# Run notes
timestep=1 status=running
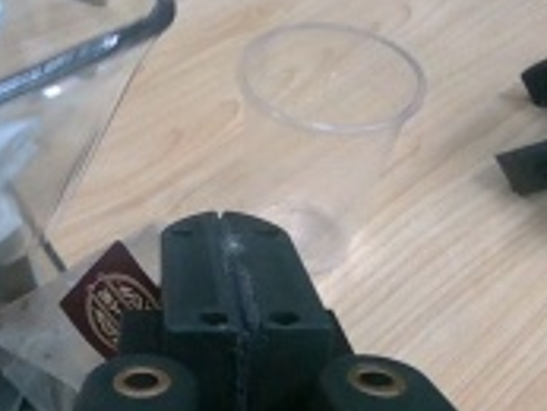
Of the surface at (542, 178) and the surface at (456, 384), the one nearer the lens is the surface at (456, 384).
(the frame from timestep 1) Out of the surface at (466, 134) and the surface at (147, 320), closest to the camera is the surface at (147, 320).
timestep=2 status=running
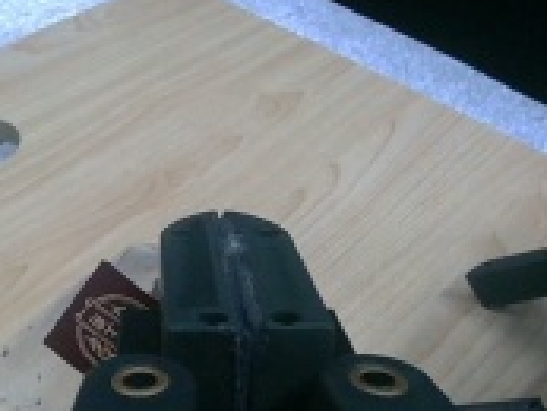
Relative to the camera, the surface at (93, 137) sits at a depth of 0.421 m.
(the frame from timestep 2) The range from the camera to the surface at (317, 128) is 0.456 m.
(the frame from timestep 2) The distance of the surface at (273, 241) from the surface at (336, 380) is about 0.038 m.
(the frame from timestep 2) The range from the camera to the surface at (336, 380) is 0.076 m.
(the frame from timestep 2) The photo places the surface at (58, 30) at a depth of 0.510 m.
